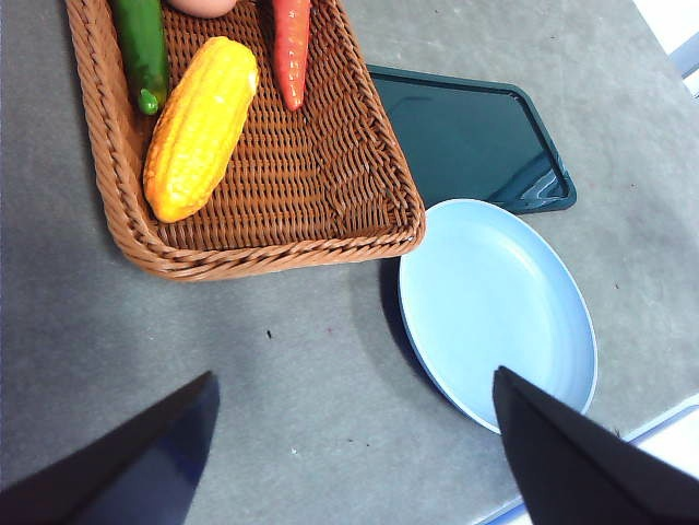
### How much approach distance remains between the fingertips and the cucumber near (143, 49)?
24.1 centimeters.

### How much approach distance remains between the fingertips and the basket near (360, 164)?
26.0 centimeters.

### How much approach distance remains between the fingertips and the carrot near (292, 45)?
30.5 centimeters.

### How much approach distance remains between the fingertips and the corn near (199, 128)?
19.4 centimeters.

### what in-plane offset gets the end effector aligned with the carrot near (292, 45) in the wrist cam view
5.1 centimeters left, then 9.3 centimeters up.

### Please state the horizontal and vertical adjustment that aligns the gripper's axis with the corn near (199, 128).
9.3 centimeters left, then 4.3 centimeters up.

### Give the up/down error between the gripper's forward axis and the cucumber near (143, 49), measured in the wrist camera view.
8.7 centimeters up.

